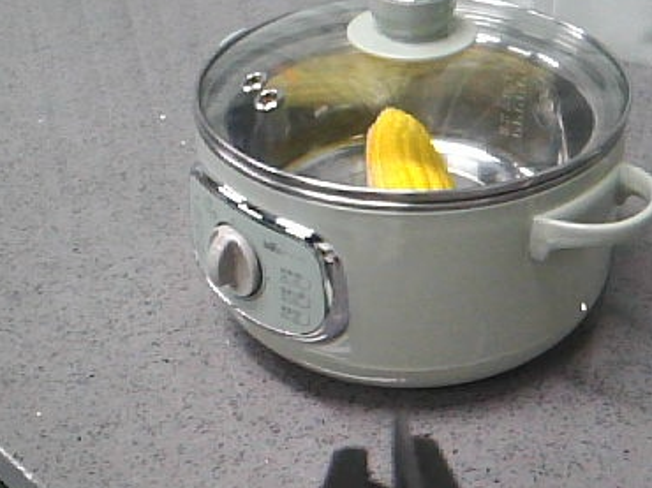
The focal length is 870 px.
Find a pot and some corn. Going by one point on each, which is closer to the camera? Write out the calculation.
Pot: at (379, 286), depth ≈ 41.4 cm
Corn: at (402, 161), depth ≈ 50.4 cm
Comparison: 41.4 < 50.4
Closer: pot
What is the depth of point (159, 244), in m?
0.599
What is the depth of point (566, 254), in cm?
43.1
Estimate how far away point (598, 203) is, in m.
0.427
